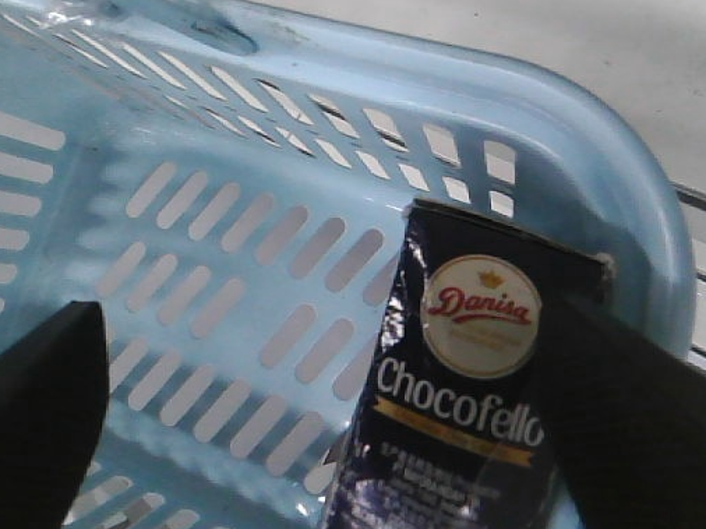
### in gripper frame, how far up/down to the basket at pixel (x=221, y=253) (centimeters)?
9.3 down

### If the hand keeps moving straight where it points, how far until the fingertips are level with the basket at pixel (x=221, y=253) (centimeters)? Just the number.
21.5

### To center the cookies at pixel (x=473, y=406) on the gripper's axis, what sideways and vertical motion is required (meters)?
0.036 right; 0.036 down

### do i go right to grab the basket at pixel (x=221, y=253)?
Nope

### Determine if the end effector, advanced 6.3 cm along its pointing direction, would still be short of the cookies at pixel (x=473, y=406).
Nope

